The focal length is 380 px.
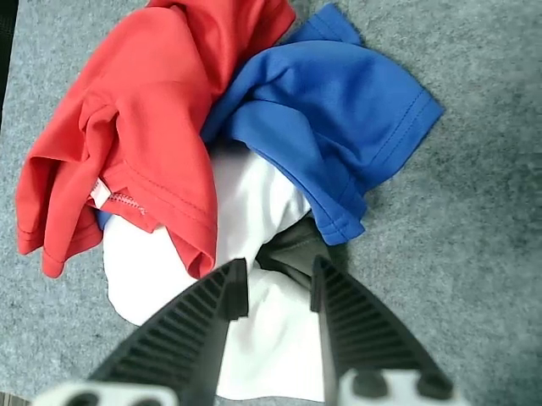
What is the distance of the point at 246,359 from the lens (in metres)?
0.239

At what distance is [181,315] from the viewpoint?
103 millimetres

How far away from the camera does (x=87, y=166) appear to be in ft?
0.801

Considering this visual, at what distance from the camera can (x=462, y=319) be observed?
232 millimetres

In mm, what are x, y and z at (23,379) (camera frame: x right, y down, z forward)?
(-229, 164, 355)

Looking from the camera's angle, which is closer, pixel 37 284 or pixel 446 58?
pixel 446 58

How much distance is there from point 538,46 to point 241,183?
7.70 inches

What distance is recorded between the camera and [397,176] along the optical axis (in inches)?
9.89

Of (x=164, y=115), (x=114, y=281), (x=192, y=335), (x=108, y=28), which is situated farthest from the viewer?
(x=108, y=28)

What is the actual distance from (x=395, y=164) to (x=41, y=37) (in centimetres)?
36.3

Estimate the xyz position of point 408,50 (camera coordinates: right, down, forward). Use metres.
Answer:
(0.092, -0.101, 0.253)

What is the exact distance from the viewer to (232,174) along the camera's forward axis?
0.717ft

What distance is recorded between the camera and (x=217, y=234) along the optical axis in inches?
7.65

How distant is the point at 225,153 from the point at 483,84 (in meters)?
0.165

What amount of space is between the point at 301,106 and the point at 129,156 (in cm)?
11.0

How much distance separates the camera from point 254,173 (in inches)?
8.49

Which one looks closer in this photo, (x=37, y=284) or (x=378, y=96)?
(x=378, y=96)

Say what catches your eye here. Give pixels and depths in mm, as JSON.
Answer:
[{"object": "dark grey cloth", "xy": [292, 249], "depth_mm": 248}]
